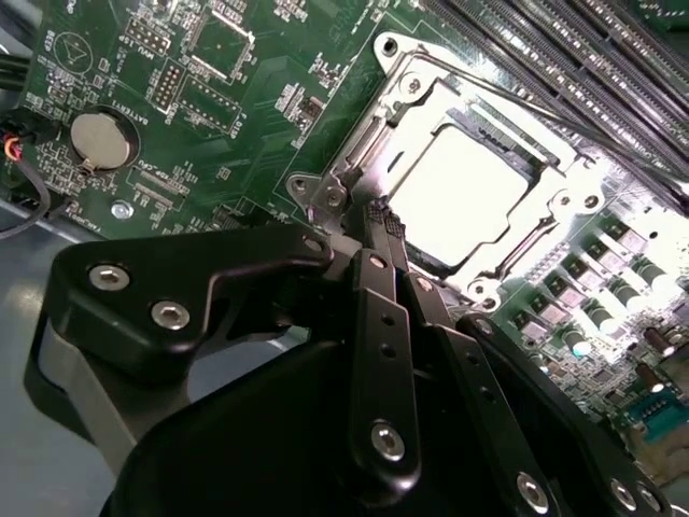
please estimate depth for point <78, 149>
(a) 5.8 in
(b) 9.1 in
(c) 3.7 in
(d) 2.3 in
a
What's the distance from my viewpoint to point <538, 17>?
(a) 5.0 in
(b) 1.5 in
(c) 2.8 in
a
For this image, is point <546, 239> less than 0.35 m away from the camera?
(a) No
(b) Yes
b
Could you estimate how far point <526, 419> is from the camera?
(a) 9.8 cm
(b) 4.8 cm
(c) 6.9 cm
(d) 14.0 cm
a
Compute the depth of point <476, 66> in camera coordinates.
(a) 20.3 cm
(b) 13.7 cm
b
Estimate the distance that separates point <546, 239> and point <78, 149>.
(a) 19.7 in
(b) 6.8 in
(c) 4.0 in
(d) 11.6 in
b
